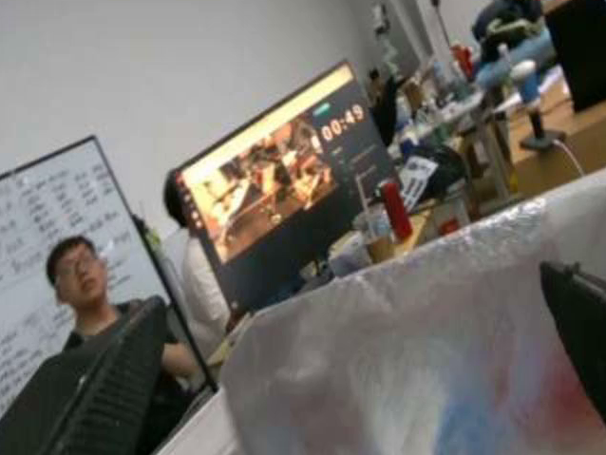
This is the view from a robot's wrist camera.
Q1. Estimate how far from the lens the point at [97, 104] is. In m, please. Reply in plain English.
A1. Seen from the camera, the point at [97, 104] lies at a depth of 2.88 m.

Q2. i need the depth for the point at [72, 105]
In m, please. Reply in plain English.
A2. The point at [72, 105] is at a depth of 2.76 m.

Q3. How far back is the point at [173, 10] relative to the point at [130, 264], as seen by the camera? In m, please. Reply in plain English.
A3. The point at [173, 10] is more remote from the camera than the point at [130, 264] by 0.86 m.

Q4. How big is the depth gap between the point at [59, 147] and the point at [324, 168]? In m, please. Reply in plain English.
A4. With the point at [324, 168] set to zero depth, the point at [59, 147] sits at 1.29 m.

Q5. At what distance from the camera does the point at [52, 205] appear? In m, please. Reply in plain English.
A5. The z-distance from the camera to the point at [52, 205] is 2.39 m.

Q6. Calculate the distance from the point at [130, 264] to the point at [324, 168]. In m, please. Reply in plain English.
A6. The segment joining the point at [130, 264] and the point at [324, 168] has a length of 1.72 m.

